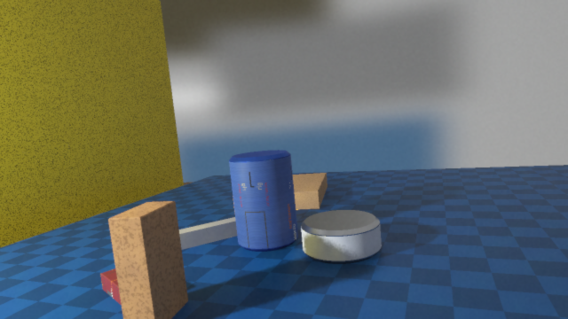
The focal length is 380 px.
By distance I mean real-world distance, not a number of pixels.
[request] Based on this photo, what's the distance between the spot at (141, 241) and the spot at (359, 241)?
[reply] 20.5 cm
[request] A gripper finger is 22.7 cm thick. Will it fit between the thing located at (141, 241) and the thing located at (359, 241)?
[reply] no
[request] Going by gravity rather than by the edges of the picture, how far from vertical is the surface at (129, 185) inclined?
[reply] 0 deg
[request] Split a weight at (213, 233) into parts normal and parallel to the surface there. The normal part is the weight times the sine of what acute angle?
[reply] 0 deg
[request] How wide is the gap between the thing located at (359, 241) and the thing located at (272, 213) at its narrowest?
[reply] 1.7 cm
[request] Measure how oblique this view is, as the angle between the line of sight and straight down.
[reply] 83 deg
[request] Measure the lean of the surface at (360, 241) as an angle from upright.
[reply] 0 deg
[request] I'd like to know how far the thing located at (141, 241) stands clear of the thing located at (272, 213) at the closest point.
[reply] 11.6 cm
